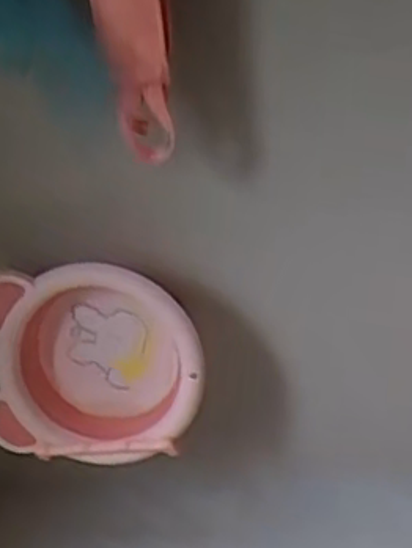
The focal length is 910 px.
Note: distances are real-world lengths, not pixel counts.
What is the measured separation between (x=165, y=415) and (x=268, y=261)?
11.20 inches

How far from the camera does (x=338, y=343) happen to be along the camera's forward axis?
4.960 feet

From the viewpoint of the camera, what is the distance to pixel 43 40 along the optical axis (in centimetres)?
105.8

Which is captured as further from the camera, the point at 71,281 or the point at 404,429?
the point at 404,429

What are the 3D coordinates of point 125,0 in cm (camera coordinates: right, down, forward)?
(-9.1, -30.6, 103.9)

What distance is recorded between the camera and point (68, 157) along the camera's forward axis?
1.31 m

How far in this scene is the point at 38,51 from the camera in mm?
1075

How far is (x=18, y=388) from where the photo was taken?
1393 mm

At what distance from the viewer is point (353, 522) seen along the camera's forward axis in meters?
1.57

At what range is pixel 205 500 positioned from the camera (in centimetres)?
162.6

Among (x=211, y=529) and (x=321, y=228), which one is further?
(x=211, y=529)

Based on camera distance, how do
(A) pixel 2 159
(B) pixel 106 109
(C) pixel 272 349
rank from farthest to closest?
(C) pixel 272 349
(A) pixel 2 159
(B) pixel 106 109

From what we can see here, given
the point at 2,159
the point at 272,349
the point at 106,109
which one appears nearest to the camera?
the point at 106,109

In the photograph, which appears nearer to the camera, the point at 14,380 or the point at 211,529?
the point at 14,380

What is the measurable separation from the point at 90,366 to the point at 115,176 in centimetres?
32.1

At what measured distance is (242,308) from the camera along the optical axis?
1498 millimetres

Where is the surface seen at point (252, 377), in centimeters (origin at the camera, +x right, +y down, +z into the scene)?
(8.1, 18.1, 158.4)

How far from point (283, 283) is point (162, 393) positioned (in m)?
0.26

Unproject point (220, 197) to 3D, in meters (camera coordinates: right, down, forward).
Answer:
(0.022, -0.112, 1.345)

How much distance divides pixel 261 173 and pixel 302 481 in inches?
24.07

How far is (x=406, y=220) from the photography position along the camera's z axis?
1.27m

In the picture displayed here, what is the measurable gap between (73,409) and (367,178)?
578mm

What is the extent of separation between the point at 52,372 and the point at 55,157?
34.3cm
